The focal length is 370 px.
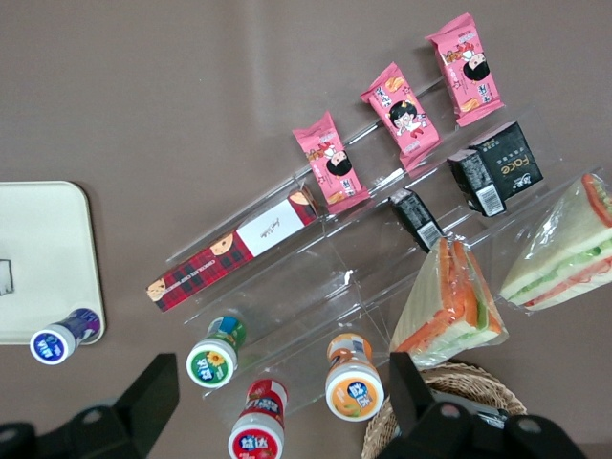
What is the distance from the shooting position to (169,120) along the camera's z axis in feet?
1.749

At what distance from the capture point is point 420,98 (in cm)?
50.9

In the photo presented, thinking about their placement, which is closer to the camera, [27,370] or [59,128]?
[59,128]

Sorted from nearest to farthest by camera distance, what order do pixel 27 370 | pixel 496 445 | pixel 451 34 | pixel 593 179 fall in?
pixel 496 445 < pixel 593 179 < pixel 451 34 < pixel 27 370

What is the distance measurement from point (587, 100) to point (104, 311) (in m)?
0.788

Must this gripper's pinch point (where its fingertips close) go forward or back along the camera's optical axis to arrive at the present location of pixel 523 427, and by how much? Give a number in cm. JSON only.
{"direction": "back", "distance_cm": 6.6}

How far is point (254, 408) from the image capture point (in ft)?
1.269

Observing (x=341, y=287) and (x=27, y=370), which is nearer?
(x=341, y=287)

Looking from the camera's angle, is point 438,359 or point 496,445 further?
point 438,359

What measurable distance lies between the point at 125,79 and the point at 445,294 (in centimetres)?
51.1

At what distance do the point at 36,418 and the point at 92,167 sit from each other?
462 mm

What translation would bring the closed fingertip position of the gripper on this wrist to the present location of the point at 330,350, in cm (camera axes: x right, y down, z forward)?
(3.2, 8.2, 25.9)

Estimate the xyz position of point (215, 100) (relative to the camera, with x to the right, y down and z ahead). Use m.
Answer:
(-0.135, -0.185, 0.524)

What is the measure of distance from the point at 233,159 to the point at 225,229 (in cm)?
10.5

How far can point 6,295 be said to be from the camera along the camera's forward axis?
1.953ft

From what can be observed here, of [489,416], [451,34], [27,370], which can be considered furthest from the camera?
[27,370]

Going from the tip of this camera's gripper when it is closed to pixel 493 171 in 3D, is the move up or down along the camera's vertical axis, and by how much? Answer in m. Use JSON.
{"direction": "up", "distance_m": 0.119}

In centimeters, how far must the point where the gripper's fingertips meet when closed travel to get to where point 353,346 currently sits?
26.0

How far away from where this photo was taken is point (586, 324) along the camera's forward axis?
22.25 inches

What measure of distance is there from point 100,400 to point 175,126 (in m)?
0.485

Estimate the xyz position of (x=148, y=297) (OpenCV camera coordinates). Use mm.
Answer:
(-260, 109, 590)

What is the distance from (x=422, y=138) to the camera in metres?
0.459

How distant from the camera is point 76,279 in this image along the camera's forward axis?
1.920 feet

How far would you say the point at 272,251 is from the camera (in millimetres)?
560

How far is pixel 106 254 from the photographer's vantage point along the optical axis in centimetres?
57.8

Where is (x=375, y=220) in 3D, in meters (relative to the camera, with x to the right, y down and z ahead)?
(0.096, -0.014, 0.545)

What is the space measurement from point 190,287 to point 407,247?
0.312 meters
